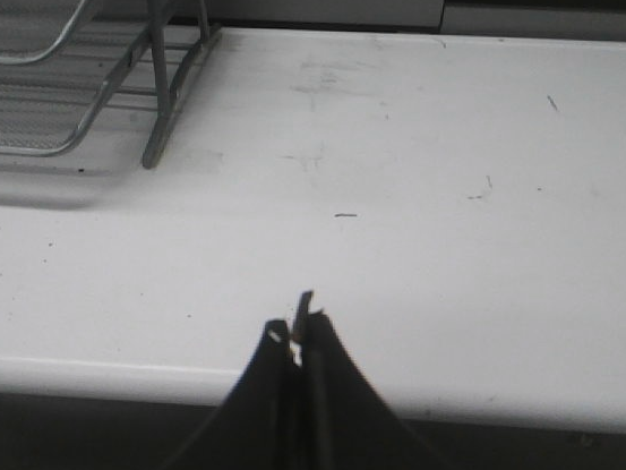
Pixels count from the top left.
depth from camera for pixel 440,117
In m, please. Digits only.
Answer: 0.501
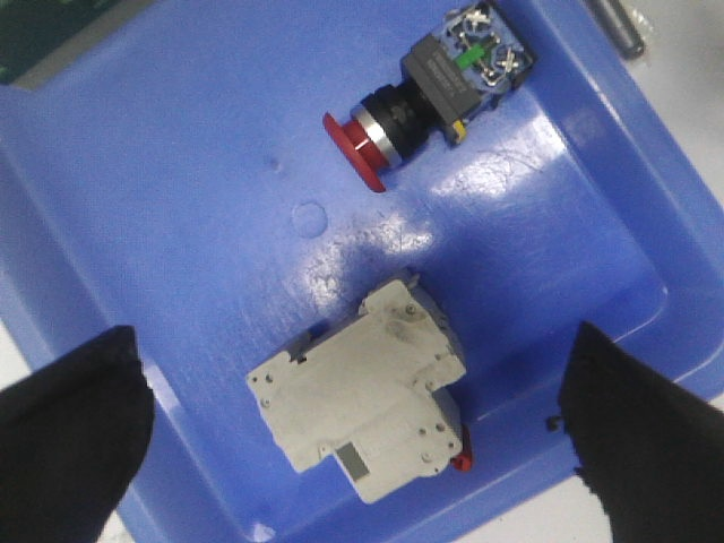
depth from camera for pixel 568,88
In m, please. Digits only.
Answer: 0.207
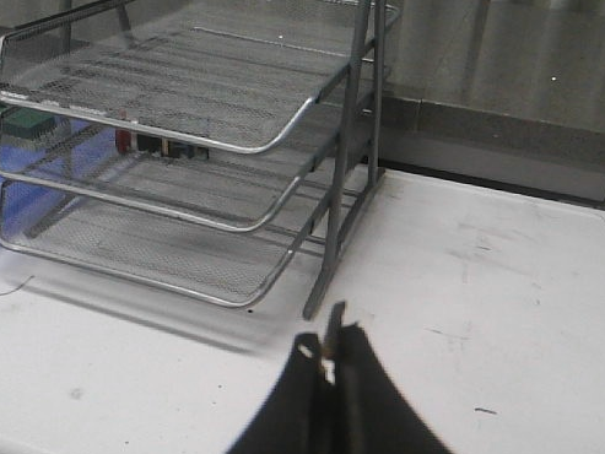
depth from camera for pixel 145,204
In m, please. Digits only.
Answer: 0.462
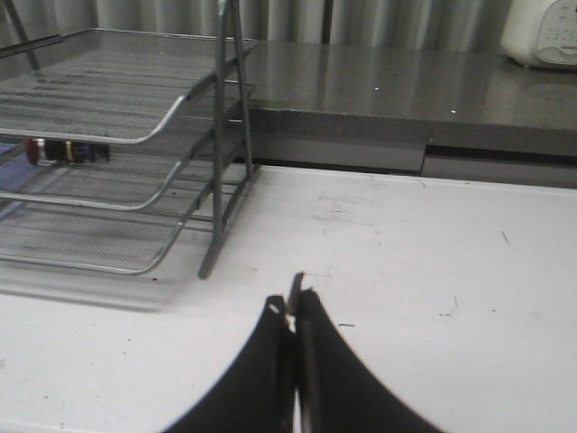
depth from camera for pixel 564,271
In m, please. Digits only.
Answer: 0.496
